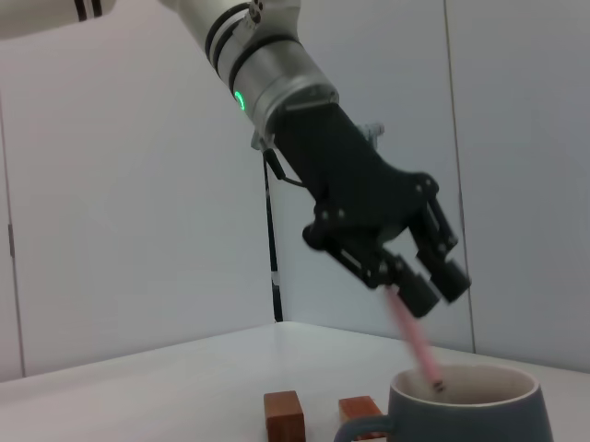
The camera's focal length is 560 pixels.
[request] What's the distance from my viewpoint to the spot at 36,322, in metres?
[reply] 0.790 m
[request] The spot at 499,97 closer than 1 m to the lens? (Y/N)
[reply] Y
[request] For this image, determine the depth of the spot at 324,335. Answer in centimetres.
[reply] 87.5 cm
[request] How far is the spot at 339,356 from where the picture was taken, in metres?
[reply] 0.737 m
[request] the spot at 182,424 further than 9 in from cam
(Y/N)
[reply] Y
